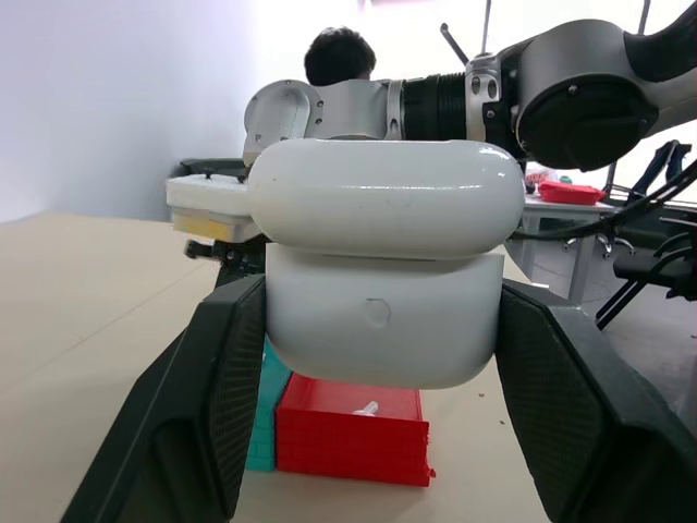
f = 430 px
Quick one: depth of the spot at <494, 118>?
24.8 centimeters
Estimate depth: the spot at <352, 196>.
7.9 centimeters
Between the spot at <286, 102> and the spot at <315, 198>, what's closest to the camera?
The spot at <315, 198>
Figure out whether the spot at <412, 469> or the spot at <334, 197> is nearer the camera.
The spot at <334, 197>
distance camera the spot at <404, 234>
8.0 centimeters
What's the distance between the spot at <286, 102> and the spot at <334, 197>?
21.0 centimeters
